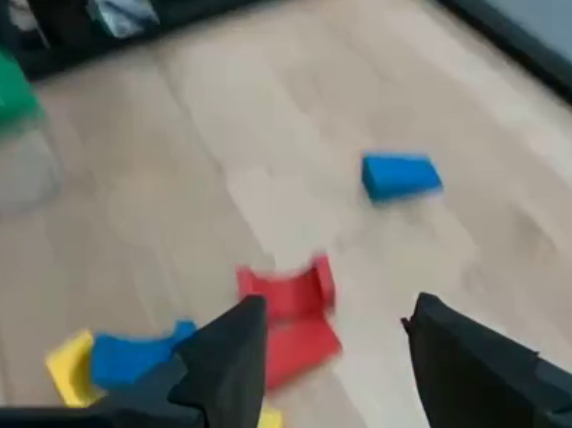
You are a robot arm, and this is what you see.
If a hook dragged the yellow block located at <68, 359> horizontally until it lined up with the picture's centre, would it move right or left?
right

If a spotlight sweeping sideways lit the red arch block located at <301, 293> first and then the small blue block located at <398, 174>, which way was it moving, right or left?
right

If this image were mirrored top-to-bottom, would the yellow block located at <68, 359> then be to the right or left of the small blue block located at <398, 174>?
left

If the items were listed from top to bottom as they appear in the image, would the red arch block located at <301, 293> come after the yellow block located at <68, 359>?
no

